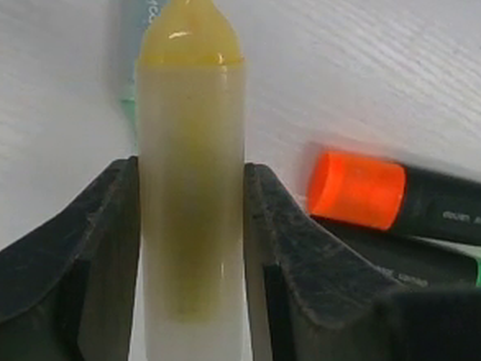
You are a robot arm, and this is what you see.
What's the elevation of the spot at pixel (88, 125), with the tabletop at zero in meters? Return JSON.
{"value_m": 0.000}
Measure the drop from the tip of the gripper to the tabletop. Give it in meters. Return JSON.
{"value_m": 0.093}
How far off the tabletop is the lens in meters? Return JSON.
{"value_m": 0.235}
